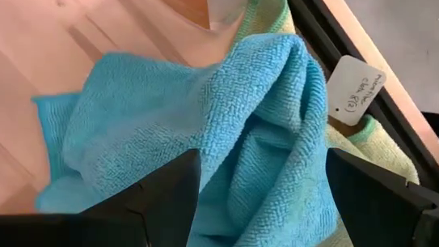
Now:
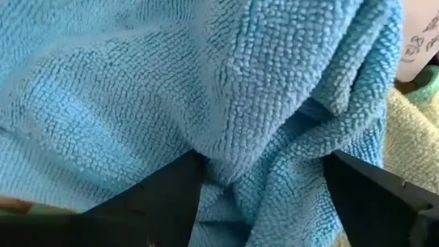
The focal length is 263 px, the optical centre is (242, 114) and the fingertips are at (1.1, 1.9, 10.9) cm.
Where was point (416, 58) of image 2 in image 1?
[356, 109]
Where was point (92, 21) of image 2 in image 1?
[137, 103]
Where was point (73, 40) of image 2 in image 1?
[124, 116]
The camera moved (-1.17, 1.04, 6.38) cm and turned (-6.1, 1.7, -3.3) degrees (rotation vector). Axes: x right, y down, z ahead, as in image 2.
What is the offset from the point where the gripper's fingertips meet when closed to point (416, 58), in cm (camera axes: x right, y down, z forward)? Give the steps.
In image 1: (356, 109)
Lens distortion: small
Corrected for the turn = (356, 109) rotated by (6.1, -1.7, 3.3) degrees = (348, 87)
Parallax in x = 348 - 416 = -68 px
Pixels from centre = 348 - 242 = 106 px
Depth = (focal length · move right - pixels from centre · move ahead) / parallax = (263 · (-1.17) - 106 · 6.38) / (-68) = (-307.71 - 676.28) / (-68) = -983.99 / (-68) = 14.5 cm
Right of the camera = (x - centre x) · depth / focal length = (416 - 242) · 14.5 / 263 = 9.6 cm
Down from the camera = (y - centre y) · depth / focal length = (58 - 114) · 14.5 / 263 = -3.1 cm
Offset = (right, down, depth) - fingertips = (9.6, -3.1, 14.5) - (1.1, 1.9, 10.9) = (8.5, -5.0, 3.6) cm
Between the fingers? no
